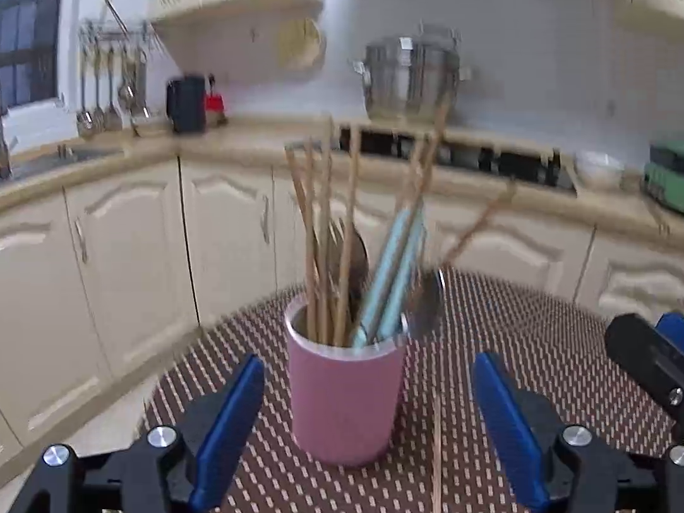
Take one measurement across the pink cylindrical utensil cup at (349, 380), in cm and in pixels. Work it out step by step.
Physical size ≈ 7.4 cm
Endpoints: (289, 380), (402, 380)
Size in the image = 402 - 289 = 113 px
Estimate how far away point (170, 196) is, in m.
1.14
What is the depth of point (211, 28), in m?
1.52
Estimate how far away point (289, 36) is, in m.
1.39
